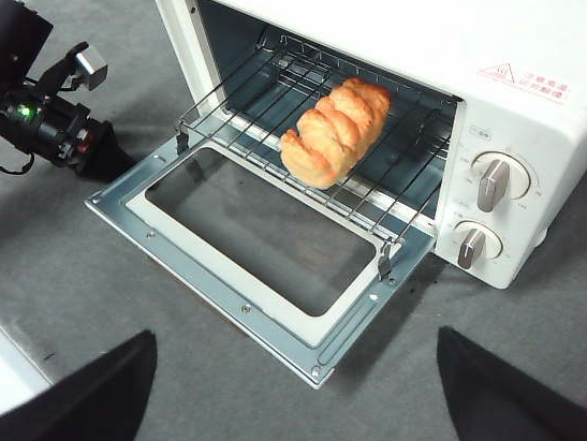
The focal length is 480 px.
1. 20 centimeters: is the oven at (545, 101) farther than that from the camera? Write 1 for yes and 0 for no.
1
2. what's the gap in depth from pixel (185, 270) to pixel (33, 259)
Roughly 8.5 centimeters
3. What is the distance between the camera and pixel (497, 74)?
Roughly 28.1 centimeters
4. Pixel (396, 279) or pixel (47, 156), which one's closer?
Pixel (396, 279)
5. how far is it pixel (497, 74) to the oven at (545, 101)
Roughly 3.2 centimeters
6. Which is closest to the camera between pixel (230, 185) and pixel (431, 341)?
Pixel (431, 341)
